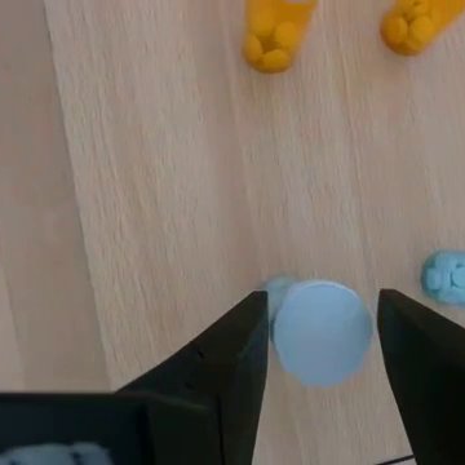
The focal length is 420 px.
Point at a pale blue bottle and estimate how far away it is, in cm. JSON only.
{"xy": [319, 331], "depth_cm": 10.5}
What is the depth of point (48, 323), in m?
0.197
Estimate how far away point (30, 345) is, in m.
0.196
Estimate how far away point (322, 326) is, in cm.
10.5
